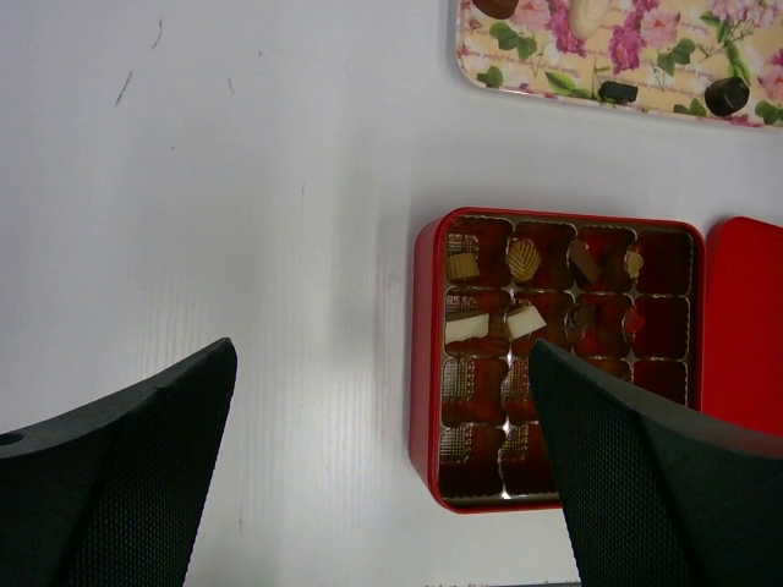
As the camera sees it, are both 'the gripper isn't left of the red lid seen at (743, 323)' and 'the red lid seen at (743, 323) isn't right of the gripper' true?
no
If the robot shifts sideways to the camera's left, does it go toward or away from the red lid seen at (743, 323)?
away from
